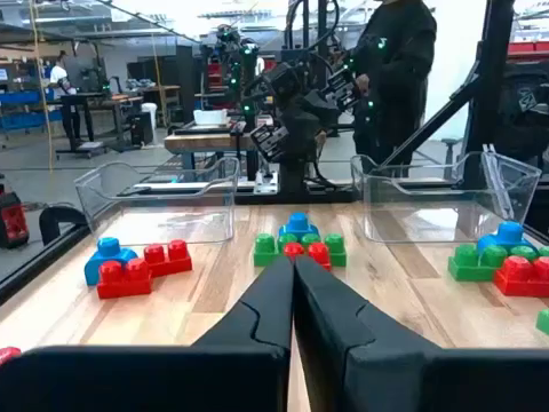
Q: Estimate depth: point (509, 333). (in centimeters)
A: It's about 37.0 centimeters away.
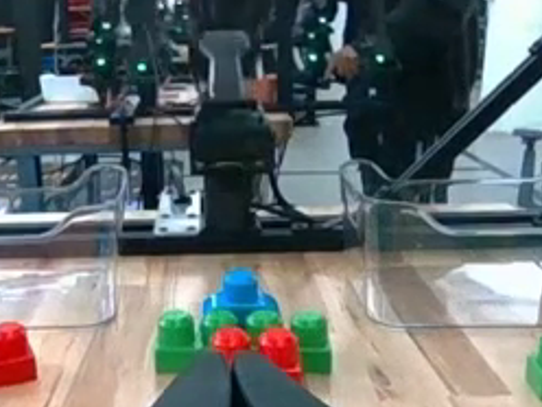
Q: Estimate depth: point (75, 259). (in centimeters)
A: It's about 73.5 centimeters away.
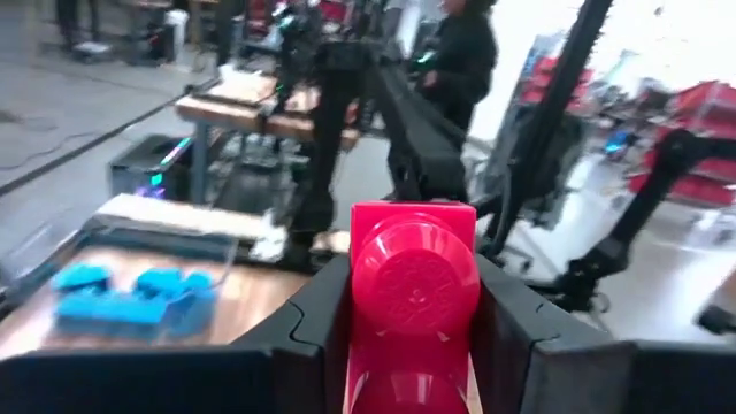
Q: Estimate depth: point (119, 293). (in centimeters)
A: It's about 52.3 centimeters away.
